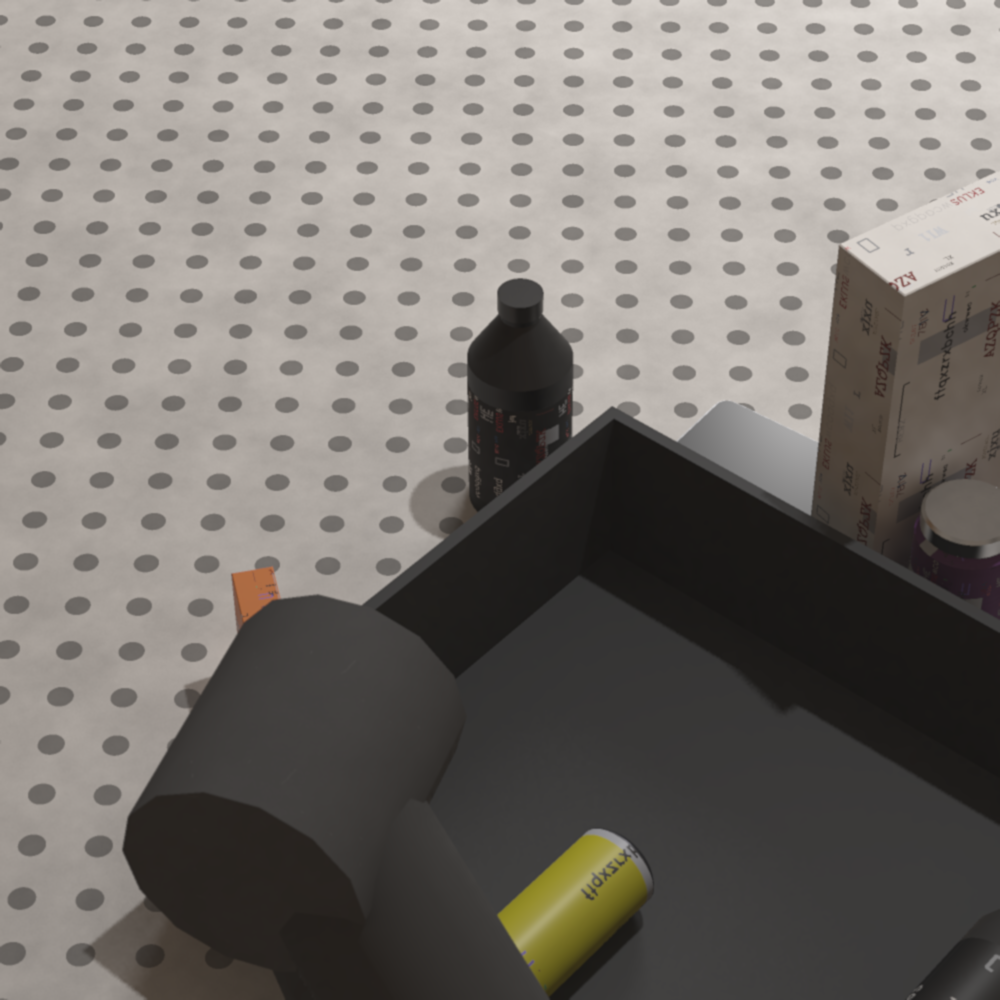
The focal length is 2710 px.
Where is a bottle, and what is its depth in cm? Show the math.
Pixel: (516, 392)
Endpoints: (467, 395), (572, 395)
Apparent size = 572 - 467 = 105 px
Physical size ≈ 6.8 cm
Distance = focal length × physical size / apparent size = 2710 × 6.8 / 105 = 175.5 cm
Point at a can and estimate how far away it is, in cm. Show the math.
Pixel: (578, 904)
Endpoints: (545, 871), (608, 938)
Apparent size = √((608 - 545)² + (938 - 871)²) = 92 px
Physical size ≈ 5.2 cm
Distance = focal length × physical size / apparent size = 2710 × 5.2 / 92 = 153.2 cm
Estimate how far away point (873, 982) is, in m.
1.550
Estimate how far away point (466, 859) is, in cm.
161.7
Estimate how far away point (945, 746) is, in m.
1.680
